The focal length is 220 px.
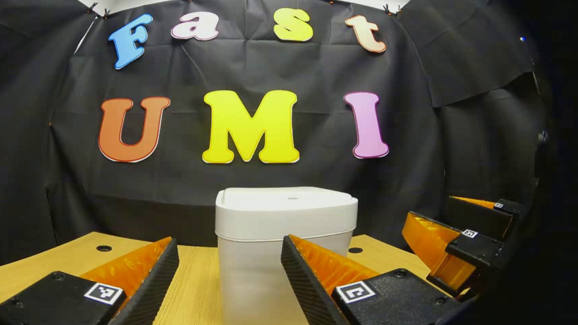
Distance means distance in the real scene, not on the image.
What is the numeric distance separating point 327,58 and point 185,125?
2.077ft

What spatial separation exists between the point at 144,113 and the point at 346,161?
74.3cm

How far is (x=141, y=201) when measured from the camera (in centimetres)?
57.7

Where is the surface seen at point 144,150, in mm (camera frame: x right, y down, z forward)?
(-474, -39, 601)

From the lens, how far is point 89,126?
0.539 m

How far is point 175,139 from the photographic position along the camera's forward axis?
2.085 ft

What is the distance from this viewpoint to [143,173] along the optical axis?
1.936 feet

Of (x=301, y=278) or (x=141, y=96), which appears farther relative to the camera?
(x=141, y=96)

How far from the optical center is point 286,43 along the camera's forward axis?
2.503ft

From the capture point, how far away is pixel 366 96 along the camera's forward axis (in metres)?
0.785

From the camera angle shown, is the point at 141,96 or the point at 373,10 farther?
the point at 373,10

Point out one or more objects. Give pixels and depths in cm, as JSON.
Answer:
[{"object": "pale wooden desk", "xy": [202, 308], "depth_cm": 30.0}, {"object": "white plastic garbage bin", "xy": [257, 272], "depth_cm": 21.9}]

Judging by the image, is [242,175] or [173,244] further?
[242,175]

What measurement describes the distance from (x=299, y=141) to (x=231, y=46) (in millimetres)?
492

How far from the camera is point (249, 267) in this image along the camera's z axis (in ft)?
0.711

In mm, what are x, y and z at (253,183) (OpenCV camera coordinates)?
(-111, 79, 686)

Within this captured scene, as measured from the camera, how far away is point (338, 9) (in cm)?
83.0

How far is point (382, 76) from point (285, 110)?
488 millimetres
